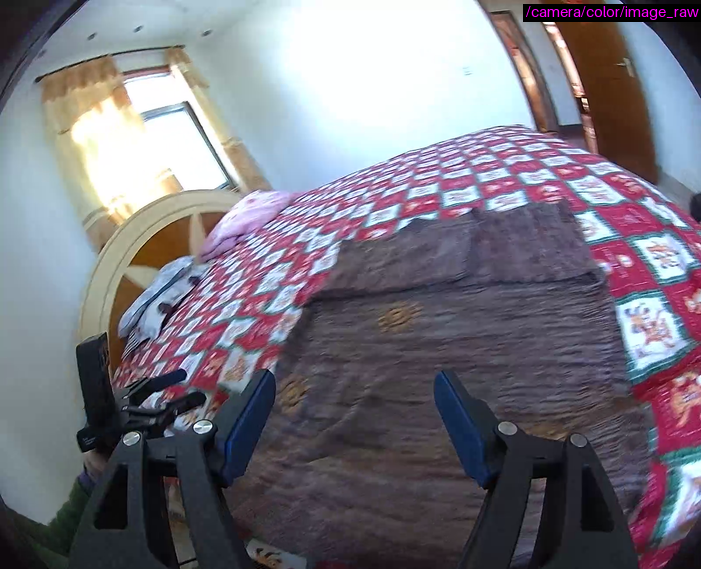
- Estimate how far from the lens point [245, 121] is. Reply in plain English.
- The camera depth at point [245, 121] is 215.5 centimetres.
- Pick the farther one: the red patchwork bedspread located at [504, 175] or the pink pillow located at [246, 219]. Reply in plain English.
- Of the two, the red patchwork bedspread located at [504, 175] and the pink pillow located at [246, 219], the farther is the pink pillow.
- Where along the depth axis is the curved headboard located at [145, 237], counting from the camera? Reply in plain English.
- From the lens, the curved headboard located at [145, 237] is about 115.4 centimetres away.
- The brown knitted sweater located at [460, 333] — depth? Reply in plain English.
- In camera coordinates, the brown knitted sweater located at [460, 333] has a depth of 25.6 centimetres.
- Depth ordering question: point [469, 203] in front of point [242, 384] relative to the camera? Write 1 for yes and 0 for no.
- 0
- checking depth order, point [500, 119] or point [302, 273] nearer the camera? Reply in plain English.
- Weighing point [500, 119] against point [302, 273] for camera distance, the nearer is point [302, 273].
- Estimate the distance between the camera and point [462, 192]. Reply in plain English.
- Point [462, 192] has a depth from the camera of 54.0 centimetres.
